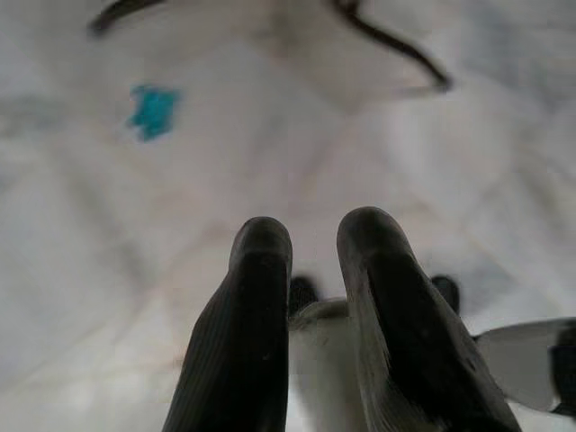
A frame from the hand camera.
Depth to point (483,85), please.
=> 76.4cm
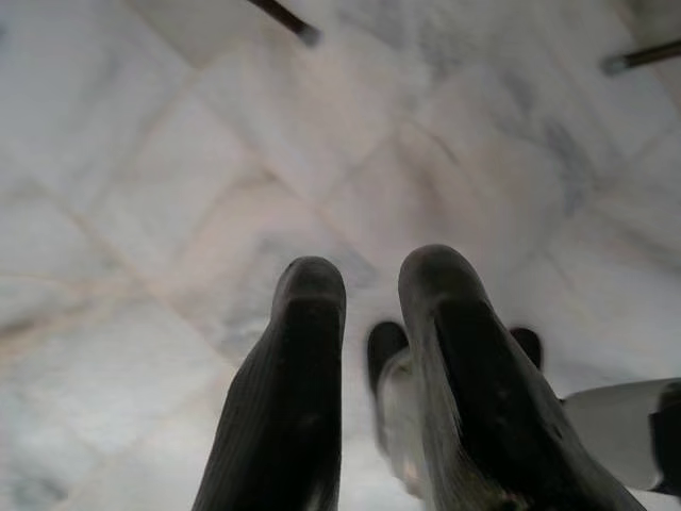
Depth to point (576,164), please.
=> 66.5cm
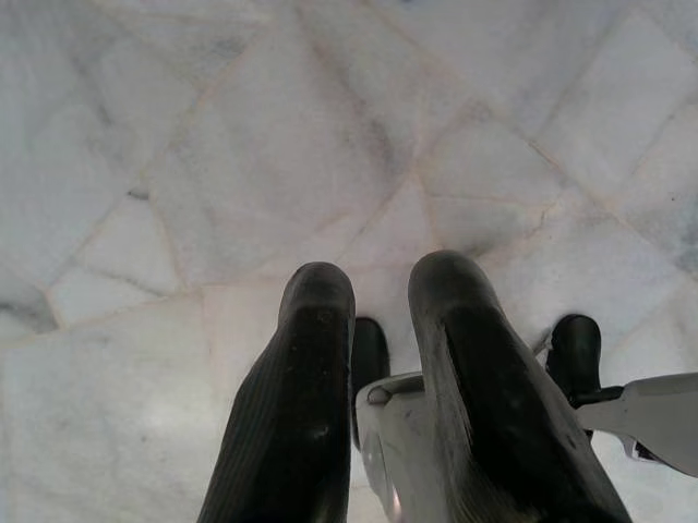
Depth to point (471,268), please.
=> 9.9cm
